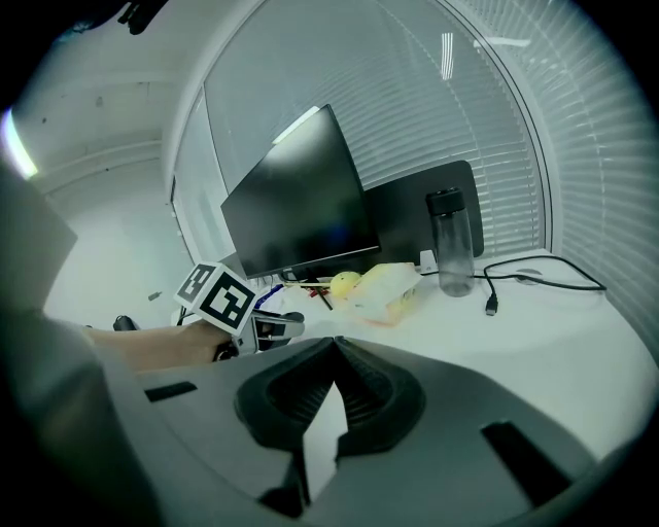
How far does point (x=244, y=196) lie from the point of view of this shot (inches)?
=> 19.1
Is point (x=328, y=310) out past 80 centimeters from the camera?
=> No
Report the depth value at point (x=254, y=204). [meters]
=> 0.470
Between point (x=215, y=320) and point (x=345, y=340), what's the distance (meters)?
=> 0.141
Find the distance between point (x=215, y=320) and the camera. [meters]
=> 0.140
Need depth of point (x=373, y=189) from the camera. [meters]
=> 0.369
